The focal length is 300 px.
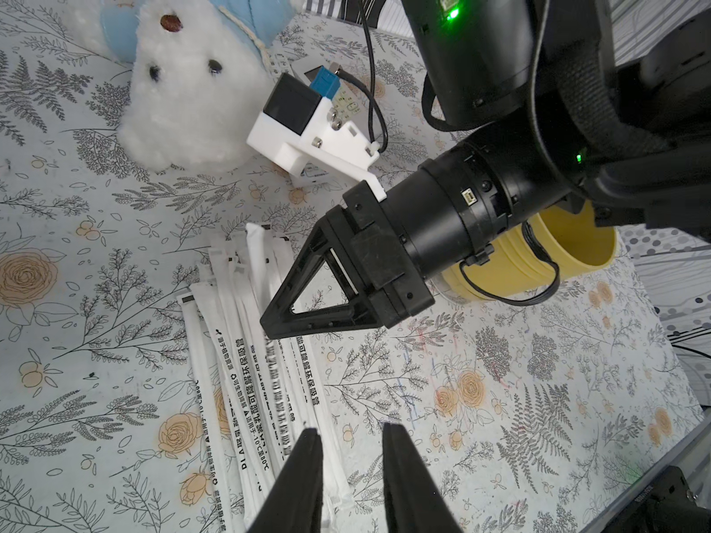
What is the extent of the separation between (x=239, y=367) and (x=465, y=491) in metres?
0.259

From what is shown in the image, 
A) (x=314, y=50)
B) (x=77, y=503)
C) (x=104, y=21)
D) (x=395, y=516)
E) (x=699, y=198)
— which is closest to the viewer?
(x=395, y=516)

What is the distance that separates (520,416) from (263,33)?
1.567 feet

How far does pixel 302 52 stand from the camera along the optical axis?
0.408 metres

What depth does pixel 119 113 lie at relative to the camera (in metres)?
0.284

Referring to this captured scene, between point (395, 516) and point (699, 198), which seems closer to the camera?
point (395, 516)

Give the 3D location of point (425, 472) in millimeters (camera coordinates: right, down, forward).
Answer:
(17, 47, 73)

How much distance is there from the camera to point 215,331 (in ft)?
0.837

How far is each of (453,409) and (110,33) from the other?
1.581ft

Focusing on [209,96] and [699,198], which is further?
[209,96]

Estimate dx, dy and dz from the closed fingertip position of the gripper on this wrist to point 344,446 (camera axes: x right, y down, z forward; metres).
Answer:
(-0.009, 0.105, 0.182)

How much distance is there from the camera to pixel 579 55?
121mm

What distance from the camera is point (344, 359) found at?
11.89 inches

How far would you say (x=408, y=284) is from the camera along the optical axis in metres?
0.139

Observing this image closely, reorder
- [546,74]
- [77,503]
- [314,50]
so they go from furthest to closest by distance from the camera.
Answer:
[314,50], [77,503], [546,74]

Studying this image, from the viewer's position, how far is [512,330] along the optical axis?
0.410 metres

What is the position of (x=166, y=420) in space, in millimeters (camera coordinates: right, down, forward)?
(-146, 112, 229)

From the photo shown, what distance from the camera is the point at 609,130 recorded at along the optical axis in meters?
0.122

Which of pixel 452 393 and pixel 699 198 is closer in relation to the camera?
pixel 699 198

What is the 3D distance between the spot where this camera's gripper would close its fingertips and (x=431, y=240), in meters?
0.099

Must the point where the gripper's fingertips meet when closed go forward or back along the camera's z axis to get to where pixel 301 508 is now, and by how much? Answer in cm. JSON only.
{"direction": "back", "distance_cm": 3.3}

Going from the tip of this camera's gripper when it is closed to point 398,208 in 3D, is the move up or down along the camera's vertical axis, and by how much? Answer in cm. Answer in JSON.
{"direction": "up", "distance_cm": 8.0}

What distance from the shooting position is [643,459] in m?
0.439

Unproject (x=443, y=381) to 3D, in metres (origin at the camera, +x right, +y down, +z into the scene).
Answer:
(0.099, 0.122, 0.341)

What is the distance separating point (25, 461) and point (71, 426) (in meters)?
0.027

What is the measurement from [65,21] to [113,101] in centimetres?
6.7

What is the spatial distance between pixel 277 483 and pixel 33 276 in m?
0.276
